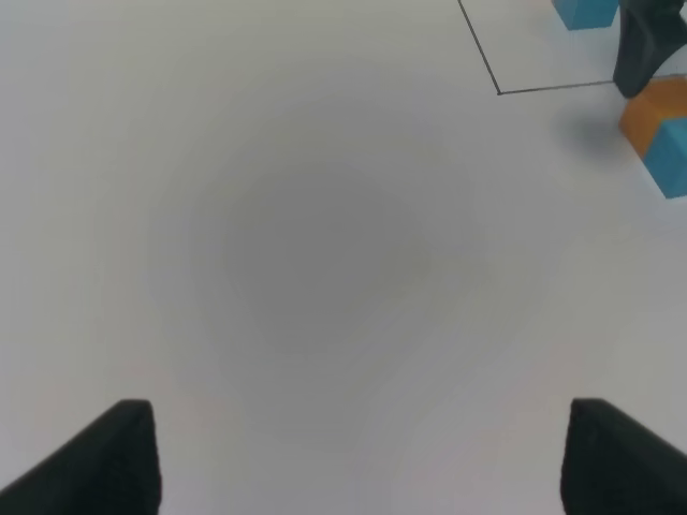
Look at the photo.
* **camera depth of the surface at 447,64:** 545 mm
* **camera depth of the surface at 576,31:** 570 mm
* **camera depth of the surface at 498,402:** 370 mm
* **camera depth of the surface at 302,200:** 464 mm
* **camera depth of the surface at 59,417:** 371 mm
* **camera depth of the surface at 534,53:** 551 mm
